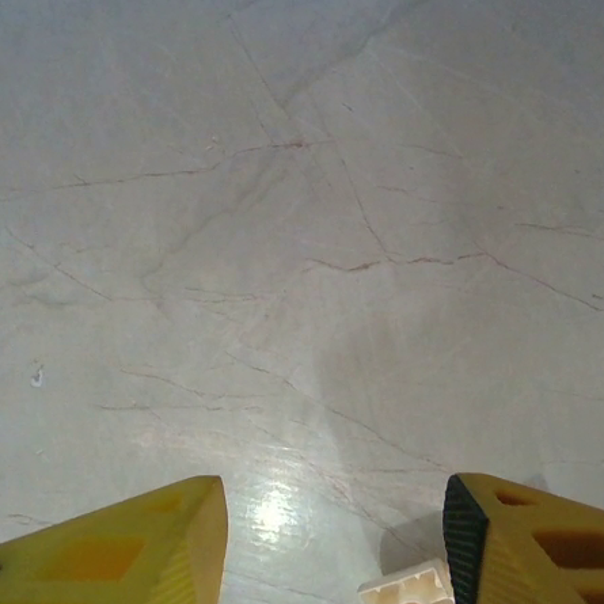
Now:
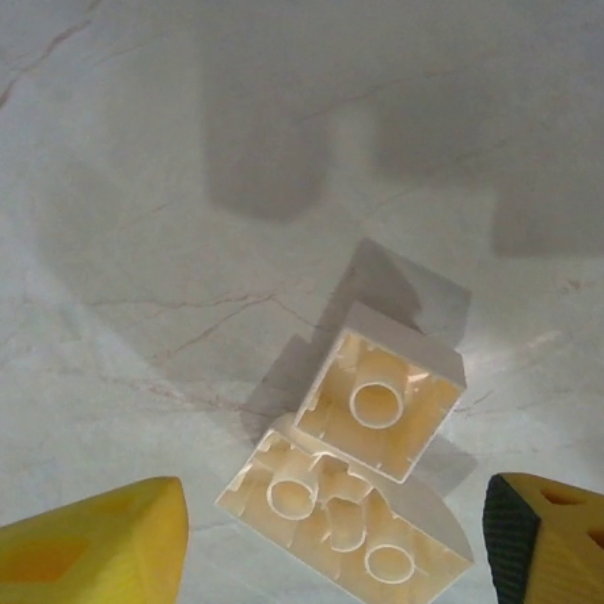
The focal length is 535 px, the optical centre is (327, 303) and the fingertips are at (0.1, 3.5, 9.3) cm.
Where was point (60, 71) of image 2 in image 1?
[413, 275]
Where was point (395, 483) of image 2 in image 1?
out of view
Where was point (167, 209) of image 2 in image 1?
[425, 387]
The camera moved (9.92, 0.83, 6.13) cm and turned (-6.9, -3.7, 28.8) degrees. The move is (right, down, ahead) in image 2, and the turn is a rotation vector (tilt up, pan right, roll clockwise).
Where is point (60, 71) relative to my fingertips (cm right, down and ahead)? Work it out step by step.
Same point in image 1: (413, 275)
Lens distortion: small
Without the rotation = (413, 275) rotated by (6.9, 3.7, -28.8) degrees = (408, 164)
Parallax in x = 408 - 60 = 348 px
Pixels from centre = 408 - 327 = 81 px
Depth = (focal length × move right - pixels from centre × move ahead) / parallax = (535 × 9.92 - 81 × 6.13) / 348 = (5307.2 - 496.53) / 348 = 4810.67 / 348 = 13.8 cm
Right of the camera ≈ -7.0 cm
Down from the camera ≈ -6.1 cm
From the fingertips = (right, down, depth) - fingertips = (-7.0, -6.1, 13.8) - (0.1, 3.5, 9.3) = (-7.1, -9.6, 4.5) cm
Between the fingers? no
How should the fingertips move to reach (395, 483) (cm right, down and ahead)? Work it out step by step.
Same point in image 1: out of view, so can't triangulate
Depth ≈ 14.4 cm
Right of the camera = (x - centre x) × depth / focal length = (395 - 327) × 14.4 / 535 = 1.8 cm
Down from the camera = (y - centre y) × depth / focal length = (483 - 303) × 14.4 / 535 = 4.8 cm
From the fingertips = (right, down, depth) - fingertips = (1.8, 4.8, 14.4) - (0.1, 3.5, 9.3) = (1.7, 1.3, 5.1) cm
Between the fingers? no
